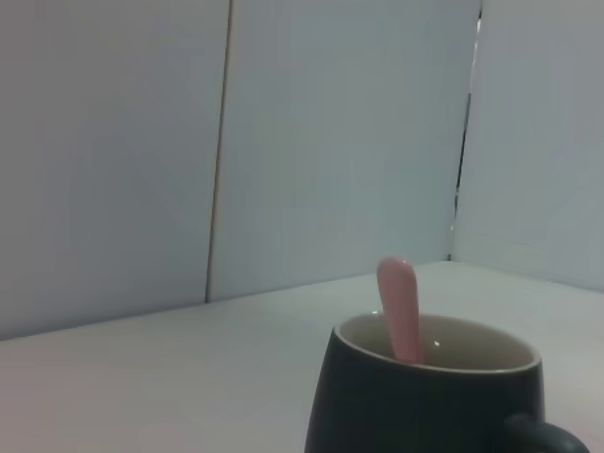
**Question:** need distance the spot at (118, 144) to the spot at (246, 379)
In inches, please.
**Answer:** I'd say 7.7 inches.

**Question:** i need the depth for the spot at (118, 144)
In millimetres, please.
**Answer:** Estimated at 580 millimetres.

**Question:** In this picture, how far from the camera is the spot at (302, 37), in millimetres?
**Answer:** The spot at (302, 37) sits about 710 millimetres away.

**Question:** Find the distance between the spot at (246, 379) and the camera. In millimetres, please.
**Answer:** About 512 millimetres.

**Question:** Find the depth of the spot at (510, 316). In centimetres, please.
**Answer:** Roughly 74.8 centimetres from the viewpoint.

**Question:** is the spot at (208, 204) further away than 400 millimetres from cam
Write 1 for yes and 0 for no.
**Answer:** 1

